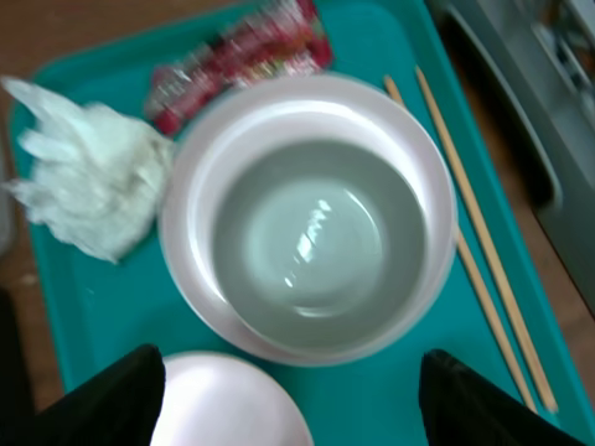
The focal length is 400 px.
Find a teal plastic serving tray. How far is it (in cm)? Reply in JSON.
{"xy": [117, 307], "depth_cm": 26.8}
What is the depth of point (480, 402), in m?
0.068
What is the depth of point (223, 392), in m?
0.225
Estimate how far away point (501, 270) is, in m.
0.260
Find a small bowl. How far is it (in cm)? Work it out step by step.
Position in the image: (310, 221)
Opposite edges: (162, 232), (455, 210)
Span in pixels = √((455 − 162)² + (232 − 210)²) = 294 px
True span ≈ 18.4 cm
Distance = focal length × true span / span in pixels = 400 × 18.4 / 294 = 25.0 cm
